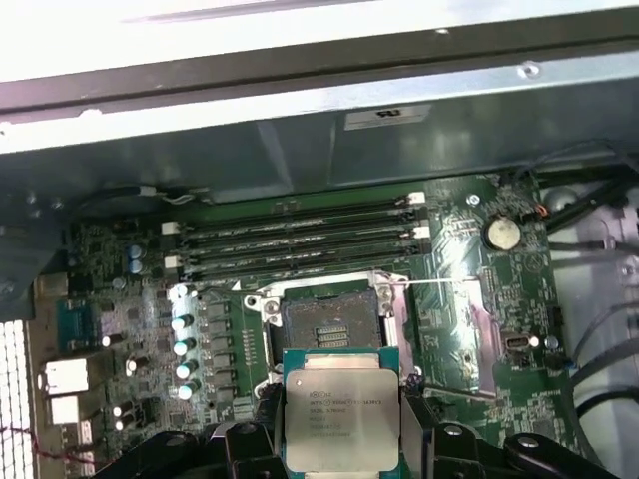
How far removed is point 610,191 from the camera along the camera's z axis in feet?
0.844

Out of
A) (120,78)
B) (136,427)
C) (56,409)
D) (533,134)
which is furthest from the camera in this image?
(136,427)

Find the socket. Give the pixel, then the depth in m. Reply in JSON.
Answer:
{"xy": [325, 325], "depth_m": 0.245}

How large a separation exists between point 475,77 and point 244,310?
0.624ft

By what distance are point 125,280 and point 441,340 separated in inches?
7.97

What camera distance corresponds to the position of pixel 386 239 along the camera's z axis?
247mm

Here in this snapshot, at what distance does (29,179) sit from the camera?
0.161m

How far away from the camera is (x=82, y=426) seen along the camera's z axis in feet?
0.749

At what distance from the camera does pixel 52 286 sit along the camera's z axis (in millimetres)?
225

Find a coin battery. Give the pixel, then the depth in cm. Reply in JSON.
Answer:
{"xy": [501, 234], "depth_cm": 24.5}

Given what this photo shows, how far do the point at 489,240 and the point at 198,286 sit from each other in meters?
0.184

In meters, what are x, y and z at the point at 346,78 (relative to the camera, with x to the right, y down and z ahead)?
(0.007, -0.043, 0.101)

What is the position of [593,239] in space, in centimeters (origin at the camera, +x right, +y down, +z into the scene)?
(18.8, -0.3, 26.7)

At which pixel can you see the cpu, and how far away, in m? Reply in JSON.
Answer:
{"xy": [342, 403], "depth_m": 0.147}

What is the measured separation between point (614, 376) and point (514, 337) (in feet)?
0.292

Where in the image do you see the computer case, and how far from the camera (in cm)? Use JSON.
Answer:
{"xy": [300, 111], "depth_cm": 10.2}

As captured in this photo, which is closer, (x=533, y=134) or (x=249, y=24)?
(x=533, y=134)

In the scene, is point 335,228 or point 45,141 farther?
point 335,228

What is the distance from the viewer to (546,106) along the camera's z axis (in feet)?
0.463

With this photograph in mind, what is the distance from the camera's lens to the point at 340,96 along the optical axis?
101 millimetres

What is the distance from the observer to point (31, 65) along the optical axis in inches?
10.88

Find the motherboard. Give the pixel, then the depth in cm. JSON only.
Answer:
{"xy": [130, 299], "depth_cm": 24.9}
